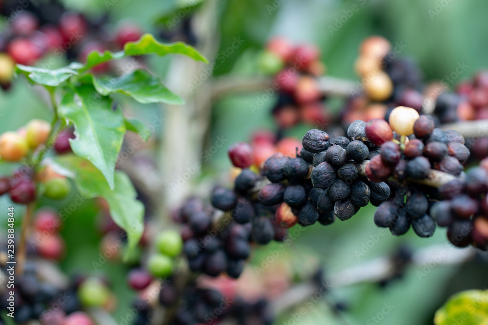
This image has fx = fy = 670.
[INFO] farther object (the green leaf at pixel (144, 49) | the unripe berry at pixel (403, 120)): the green leaf
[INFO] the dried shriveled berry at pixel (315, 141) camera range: 273 millimeters
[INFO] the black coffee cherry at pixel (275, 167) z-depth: 283 millimeters
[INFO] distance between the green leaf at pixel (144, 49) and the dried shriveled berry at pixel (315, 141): 98 millimeters
